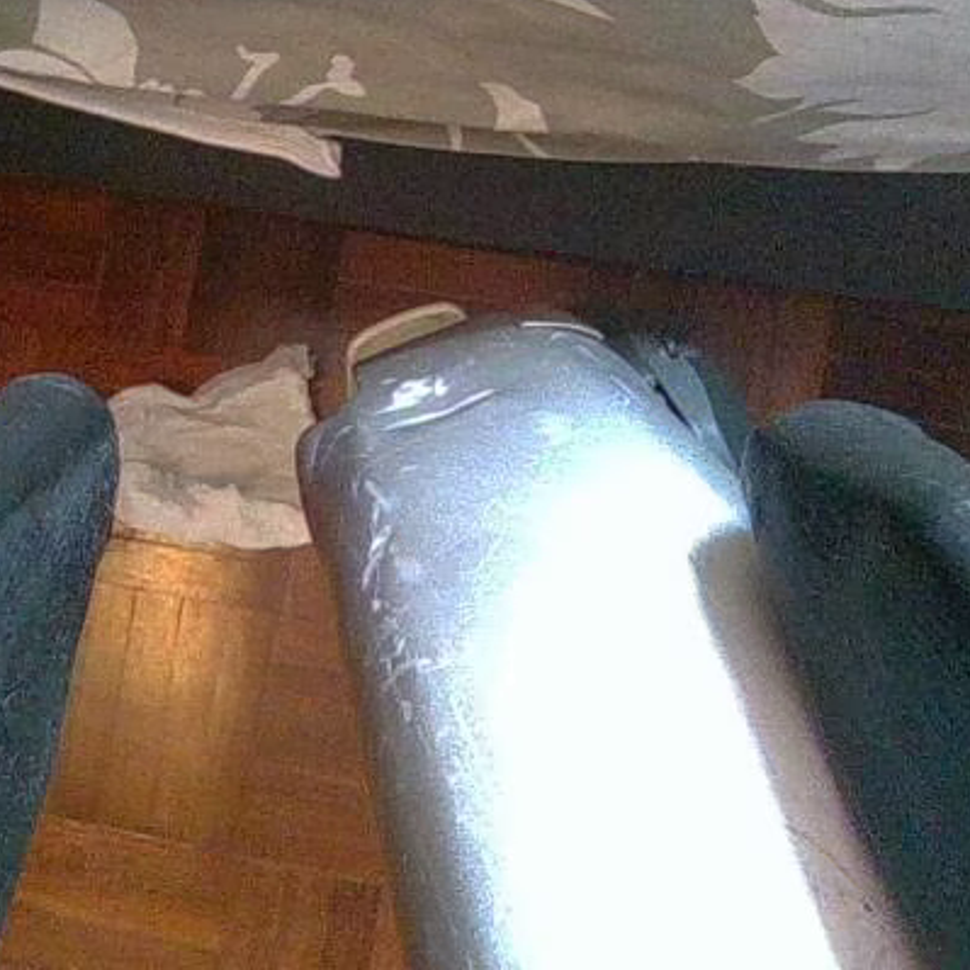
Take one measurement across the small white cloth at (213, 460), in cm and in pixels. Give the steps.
Physical size ~ 8.6 cm
Opposite edges: (210, 384), (217, 544)
Size in the image = sqrt((217 - 210)**2 + (544 - 384)**2) = 160 px
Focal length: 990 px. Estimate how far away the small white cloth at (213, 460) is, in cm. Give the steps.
Depth = focal length * physical size / size in the image = 990 * 8.6 / 160 = 53.2 cm
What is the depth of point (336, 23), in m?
0.231
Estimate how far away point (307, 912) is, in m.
0.534
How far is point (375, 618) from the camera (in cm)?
11.5
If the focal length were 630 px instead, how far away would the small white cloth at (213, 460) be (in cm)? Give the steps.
Depth = focal length * physical size / size in the image = 630 * 8.6 / 160 = 33.9 cm
